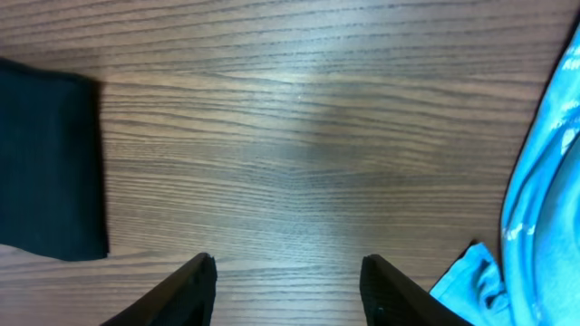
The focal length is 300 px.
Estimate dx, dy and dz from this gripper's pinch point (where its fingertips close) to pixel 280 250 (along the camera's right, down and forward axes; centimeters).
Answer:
(-0.6, 4.4, 16.6)

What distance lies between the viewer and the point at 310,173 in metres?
0.236

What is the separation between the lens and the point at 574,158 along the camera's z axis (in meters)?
0.186

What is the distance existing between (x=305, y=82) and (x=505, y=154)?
15.5cm

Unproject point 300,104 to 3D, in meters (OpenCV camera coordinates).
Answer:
(0.010, -0.043, 0.222)

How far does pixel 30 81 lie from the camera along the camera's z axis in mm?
237

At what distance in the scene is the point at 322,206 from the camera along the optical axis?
243mm

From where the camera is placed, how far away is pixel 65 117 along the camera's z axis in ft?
0.777

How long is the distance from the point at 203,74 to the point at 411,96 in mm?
155

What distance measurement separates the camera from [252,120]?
0.230 metres

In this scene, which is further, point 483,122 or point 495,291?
point 495,291

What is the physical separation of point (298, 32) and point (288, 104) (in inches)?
2.02

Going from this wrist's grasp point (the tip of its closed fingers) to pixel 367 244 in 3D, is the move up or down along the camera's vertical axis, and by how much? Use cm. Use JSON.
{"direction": "down", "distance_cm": 3.6}

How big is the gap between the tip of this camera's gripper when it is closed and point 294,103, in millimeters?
150

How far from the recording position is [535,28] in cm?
18.8

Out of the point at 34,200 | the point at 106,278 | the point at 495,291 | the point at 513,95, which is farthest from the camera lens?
the point at 106,278

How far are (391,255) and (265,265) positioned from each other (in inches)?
4.36

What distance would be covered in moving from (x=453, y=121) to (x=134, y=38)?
0.807 feet

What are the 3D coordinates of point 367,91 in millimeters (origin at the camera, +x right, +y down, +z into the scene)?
(58, -51, 212)

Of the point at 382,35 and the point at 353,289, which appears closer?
the point at 382,35

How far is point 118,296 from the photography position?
0.302 m

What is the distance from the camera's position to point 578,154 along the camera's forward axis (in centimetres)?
18.5

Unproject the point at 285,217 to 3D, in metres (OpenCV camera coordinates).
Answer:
(-0.002, 0.048, 0.251)

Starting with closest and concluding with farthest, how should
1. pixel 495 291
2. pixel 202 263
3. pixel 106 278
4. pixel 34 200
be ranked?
1. pixel 202 263
2. pixel 495 291
3. pixel 34 200
4. pixel 106 278

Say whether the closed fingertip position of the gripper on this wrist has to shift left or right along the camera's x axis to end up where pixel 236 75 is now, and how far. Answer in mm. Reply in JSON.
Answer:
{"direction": "left", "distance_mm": 38}

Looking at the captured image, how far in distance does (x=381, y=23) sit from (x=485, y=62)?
0.074 metres

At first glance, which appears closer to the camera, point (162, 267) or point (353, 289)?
point (353, 289)
